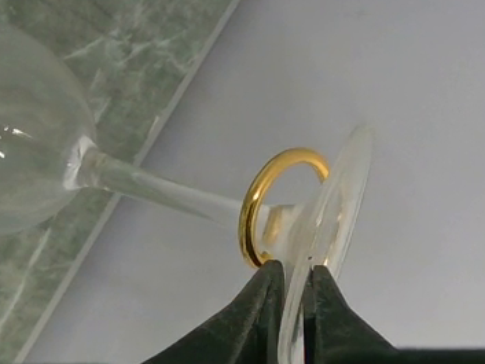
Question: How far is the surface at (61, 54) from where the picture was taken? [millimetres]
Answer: 391 mm.

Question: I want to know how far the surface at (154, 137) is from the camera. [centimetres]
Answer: 51.0 cm.

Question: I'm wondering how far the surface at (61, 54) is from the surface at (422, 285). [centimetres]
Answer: 30.4 cm.

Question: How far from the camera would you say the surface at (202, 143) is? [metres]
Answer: 0.517 m.

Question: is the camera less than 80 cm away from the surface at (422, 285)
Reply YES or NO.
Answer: YES.

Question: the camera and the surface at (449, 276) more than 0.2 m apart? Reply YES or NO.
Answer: YES.

